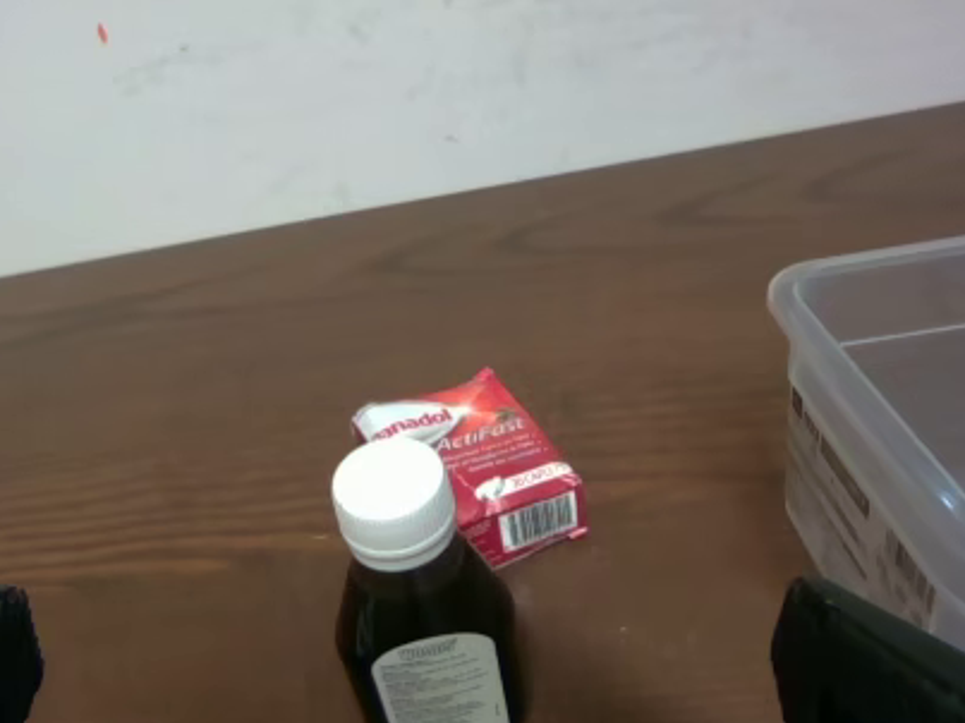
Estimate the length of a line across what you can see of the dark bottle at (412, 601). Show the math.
True span ~ 4.7 cm
Edges: (341, 610), (505, 590)
Span in the image = sqrt((505 - 341)**2 + (610 - 590)**2) = 165 px
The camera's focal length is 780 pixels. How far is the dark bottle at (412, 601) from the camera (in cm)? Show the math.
Distance = focal length * true span / span in the image = 780 * 4.7 / 165 = 22.2 cm
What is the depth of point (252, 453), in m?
0.393
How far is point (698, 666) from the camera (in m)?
0.254
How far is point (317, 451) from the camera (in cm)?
38.5
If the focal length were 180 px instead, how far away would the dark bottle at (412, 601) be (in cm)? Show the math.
Distance = focal length * true span / span in the image = 180 * 4.7 / 165 = 5.1 cm
